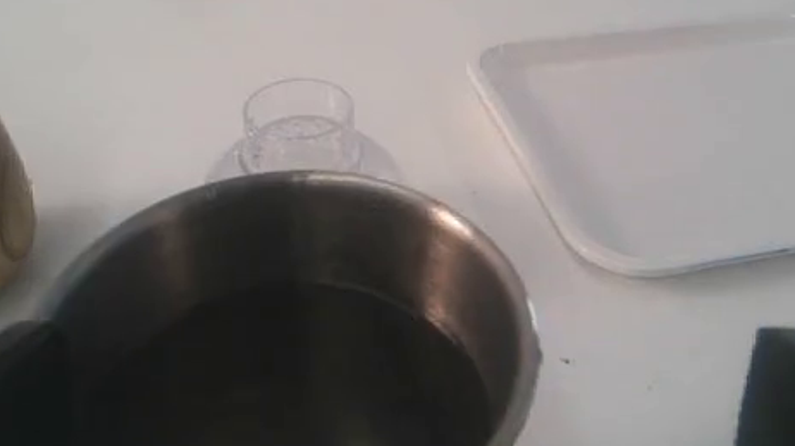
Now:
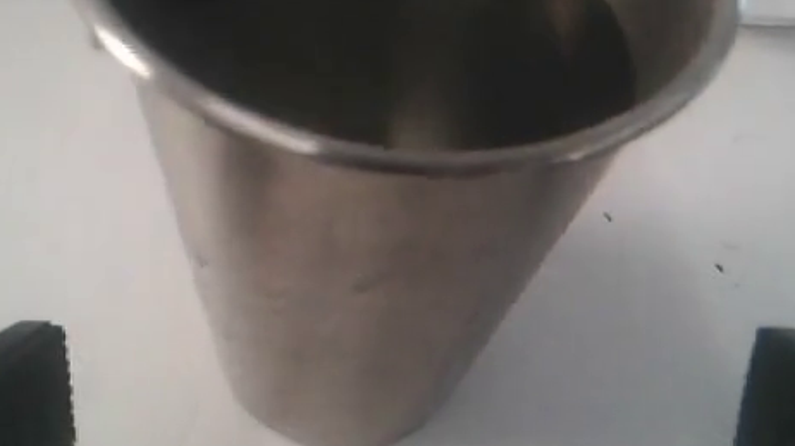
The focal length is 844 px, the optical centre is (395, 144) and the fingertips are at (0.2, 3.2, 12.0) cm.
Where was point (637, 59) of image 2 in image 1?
[488, 390]
